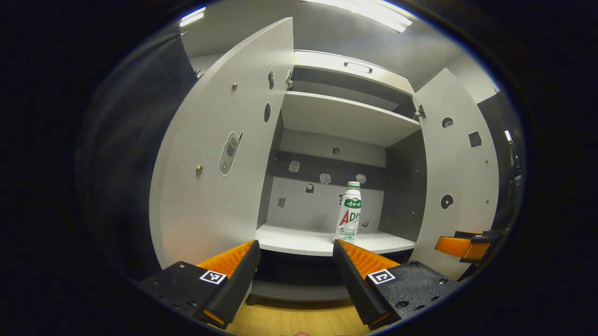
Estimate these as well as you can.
From the viewpoint, the point at (222, 120) is farther than the point at (182, 103) by approximately 0.046 m.
Depth comparison of the point at (408, 105) and the point at (344, 216): the farther is the point at (408, 105).
The point at (359, 166) sits 0.599 m from the camera.
The point at (305, 196) sits 0.578 m from the camera.
The point at (418, 158) is at a depth of 0.380 m.
